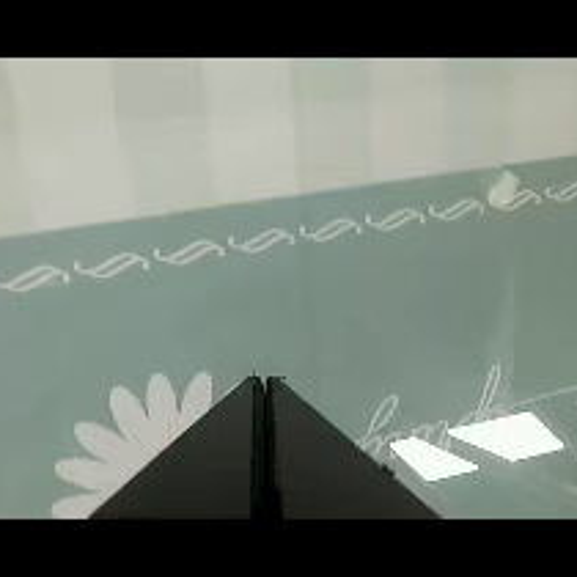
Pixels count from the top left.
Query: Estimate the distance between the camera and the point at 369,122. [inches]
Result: 12.3 in
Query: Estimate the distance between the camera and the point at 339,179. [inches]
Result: 12.4 in
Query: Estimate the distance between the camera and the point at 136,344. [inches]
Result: 11.8 in
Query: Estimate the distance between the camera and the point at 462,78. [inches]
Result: 12.7 in
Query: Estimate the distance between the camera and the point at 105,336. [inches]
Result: 11.6 in
